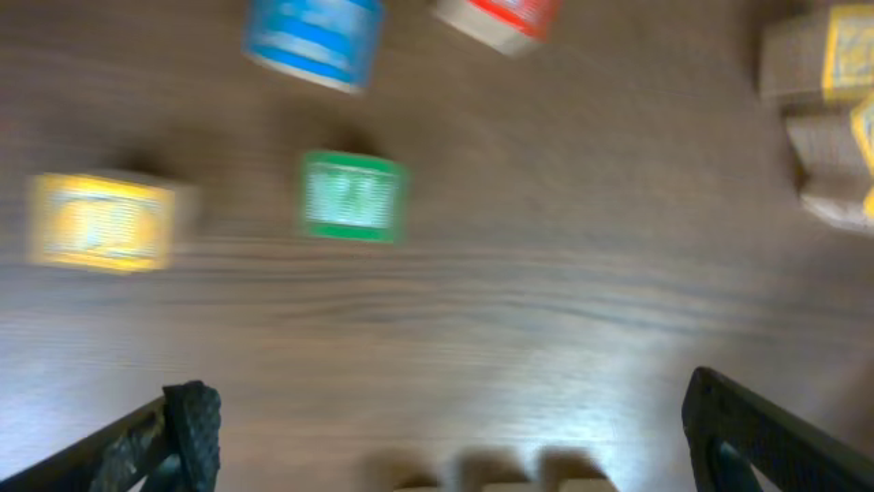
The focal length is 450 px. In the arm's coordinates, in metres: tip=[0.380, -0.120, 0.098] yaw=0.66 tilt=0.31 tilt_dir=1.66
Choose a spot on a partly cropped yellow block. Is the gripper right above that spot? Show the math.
Partly cropped yellow block: at (104, 224)
Going straight down, the gripper lands at: (395, 272)
Offset right in the picture ~ -0.102 m
Offset up in the picture ~ 0.028 m
Picture right, in the arm's axes = (cos(yaw), sin(yaw)) = (cos(0.66), sin(0.66)) = (0.790, 0.613)
Picture up, in the arm's axes = (-sin(yaw), cos(yaw)) = (-0.613, 0.790)
Move = offset right * picture right + offset up * picture up = -0.102 * (0.790, 0.613) + 0.028 * (-0.613, 0.790) = (-0.098, -0.040) m
New position = tip + move = (0.380, -0.120) + (-0.098, -0.040) = (0.282, -0.160) m
Distance to move = sqrt((-0.098)**2 + (-0.040)**2) = 0.106 m
Lined up (within 0.02 m)? 0.106 >= 0.02, so no
